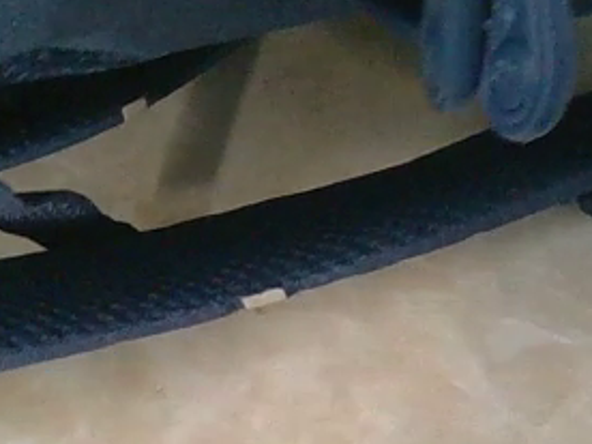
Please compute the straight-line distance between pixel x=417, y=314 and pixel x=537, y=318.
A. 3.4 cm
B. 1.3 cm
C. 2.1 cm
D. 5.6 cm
A. 3.4 cm
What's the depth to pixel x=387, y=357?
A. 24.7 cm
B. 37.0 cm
A. 24.7 cm
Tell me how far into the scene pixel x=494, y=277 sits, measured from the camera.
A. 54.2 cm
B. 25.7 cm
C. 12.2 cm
B. 25.7 cm
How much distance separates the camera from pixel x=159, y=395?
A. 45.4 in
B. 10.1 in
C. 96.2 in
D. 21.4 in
B. 10.1 in
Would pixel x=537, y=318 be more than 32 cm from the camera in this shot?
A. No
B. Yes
A. No
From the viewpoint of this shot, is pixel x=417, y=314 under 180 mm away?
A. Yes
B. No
B. No
